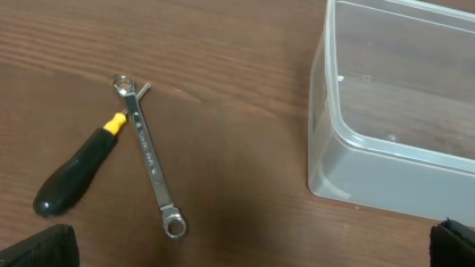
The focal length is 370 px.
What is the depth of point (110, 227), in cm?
26.7
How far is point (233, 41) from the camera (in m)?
0.435
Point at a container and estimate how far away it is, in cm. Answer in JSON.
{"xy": [464, 99], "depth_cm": 41.8}
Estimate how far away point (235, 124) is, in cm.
35.2
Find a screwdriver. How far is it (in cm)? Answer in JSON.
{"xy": [63, 190], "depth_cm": 26.4}
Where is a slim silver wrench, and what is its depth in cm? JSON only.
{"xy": [174, 220], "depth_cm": 27.5}
